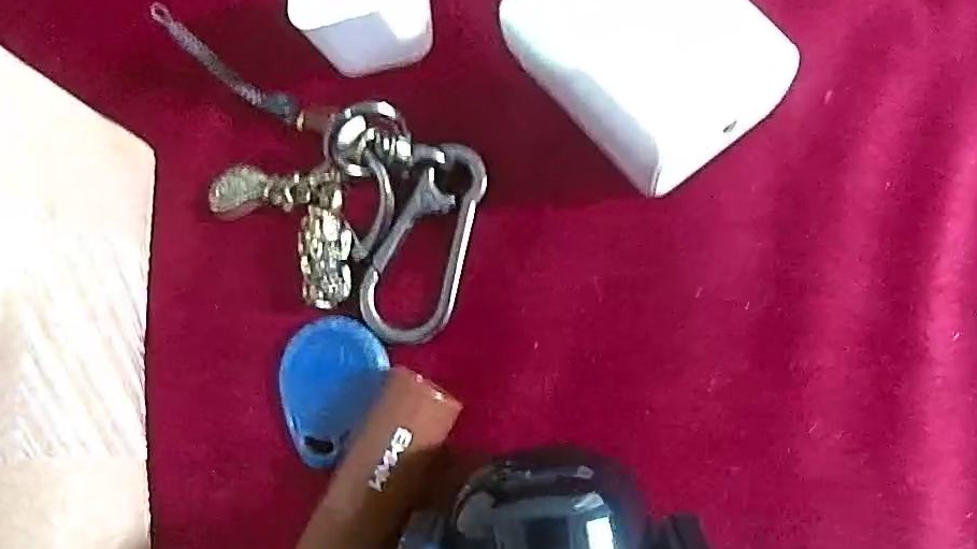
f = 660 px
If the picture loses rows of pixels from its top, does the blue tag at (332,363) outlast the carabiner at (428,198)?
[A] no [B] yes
[B] yes
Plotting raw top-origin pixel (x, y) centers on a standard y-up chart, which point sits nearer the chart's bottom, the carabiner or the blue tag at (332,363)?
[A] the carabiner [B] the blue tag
[A] the carabiner
